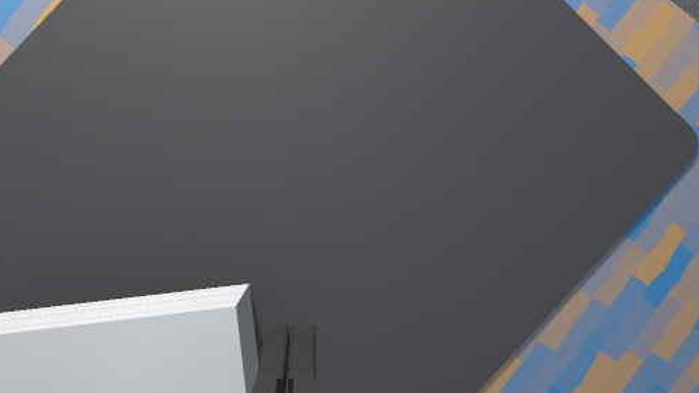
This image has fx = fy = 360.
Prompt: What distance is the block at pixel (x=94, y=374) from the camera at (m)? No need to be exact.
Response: Approximately 0.12 meters.

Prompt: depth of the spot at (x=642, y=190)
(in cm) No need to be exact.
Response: Approximately 18 centimeters.

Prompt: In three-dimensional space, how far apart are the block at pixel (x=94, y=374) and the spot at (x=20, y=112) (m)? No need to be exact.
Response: Approximately 0.11 meters.

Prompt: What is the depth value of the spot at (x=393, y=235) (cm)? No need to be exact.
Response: Approximately 16 centimeters.

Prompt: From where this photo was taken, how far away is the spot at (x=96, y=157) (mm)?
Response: Approximately 146 millimeters.

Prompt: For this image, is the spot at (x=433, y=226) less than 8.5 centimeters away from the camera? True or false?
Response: False.

